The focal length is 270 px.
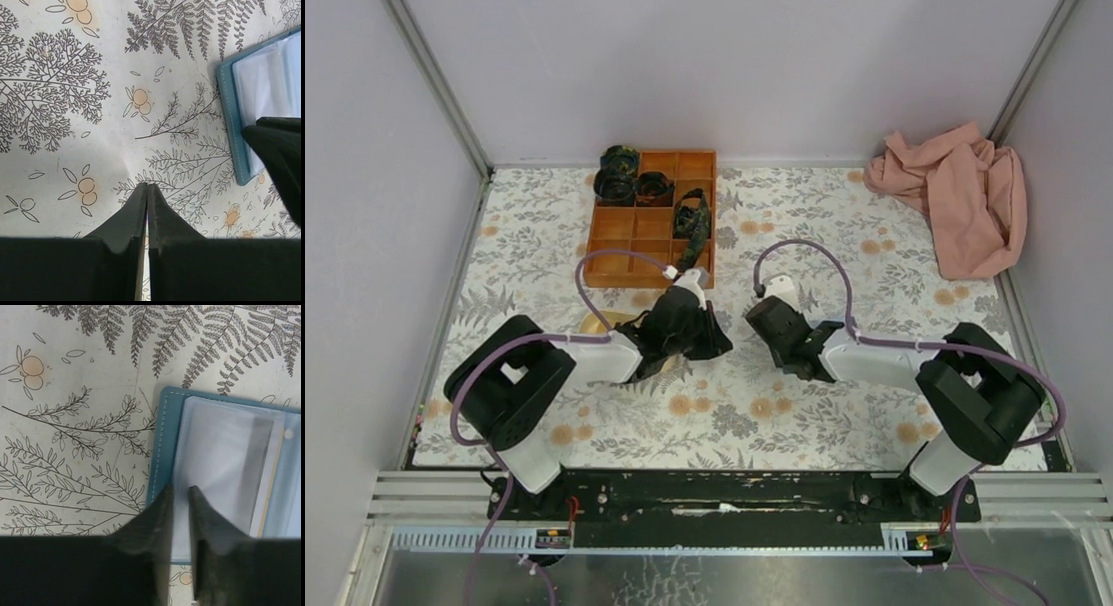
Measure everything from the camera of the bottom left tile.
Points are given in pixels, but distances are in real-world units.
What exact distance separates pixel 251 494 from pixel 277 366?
0.257ft

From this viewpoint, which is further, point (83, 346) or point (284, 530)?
point (284, 530)

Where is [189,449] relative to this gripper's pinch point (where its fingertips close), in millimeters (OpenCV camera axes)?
(5, -23, 6)

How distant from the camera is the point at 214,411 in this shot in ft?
0.50

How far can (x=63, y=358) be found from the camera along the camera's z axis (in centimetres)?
14.3

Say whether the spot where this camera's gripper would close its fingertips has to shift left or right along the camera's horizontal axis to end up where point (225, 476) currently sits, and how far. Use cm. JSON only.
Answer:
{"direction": "right", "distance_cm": 2.8}

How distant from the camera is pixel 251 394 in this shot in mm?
154

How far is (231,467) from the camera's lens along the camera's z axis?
158 mm

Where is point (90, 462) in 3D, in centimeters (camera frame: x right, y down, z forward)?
(-3.2, 0.4, 15.3)

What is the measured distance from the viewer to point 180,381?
14.9cm

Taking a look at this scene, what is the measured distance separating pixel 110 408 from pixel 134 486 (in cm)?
4.5

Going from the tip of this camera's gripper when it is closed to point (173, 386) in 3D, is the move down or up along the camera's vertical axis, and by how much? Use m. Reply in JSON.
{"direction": "up", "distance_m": 0.058}

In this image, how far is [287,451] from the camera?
16.0 cm

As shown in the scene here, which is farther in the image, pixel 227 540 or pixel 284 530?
pixel 284 530

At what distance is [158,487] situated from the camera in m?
0.16

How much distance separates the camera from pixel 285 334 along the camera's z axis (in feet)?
0.49

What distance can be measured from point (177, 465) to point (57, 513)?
71 millimetres

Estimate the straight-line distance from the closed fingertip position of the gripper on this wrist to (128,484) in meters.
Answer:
0.03

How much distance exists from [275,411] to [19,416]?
0.14 m

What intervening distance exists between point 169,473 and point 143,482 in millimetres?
16

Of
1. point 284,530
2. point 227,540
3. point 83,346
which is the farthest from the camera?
point 284,530

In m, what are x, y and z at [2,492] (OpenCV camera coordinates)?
(-0.077, 0.019, 0.152)

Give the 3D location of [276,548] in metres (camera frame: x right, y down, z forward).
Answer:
(0.015, 0.011, 0.031)

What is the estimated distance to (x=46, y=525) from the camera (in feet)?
0.51

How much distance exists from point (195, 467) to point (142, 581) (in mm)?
102

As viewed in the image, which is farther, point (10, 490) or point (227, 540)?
point (10, 490)

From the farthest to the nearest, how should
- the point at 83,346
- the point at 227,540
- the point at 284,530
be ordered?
1. the point at 284,530
2. the point at 83,346
3. the point at 227,540
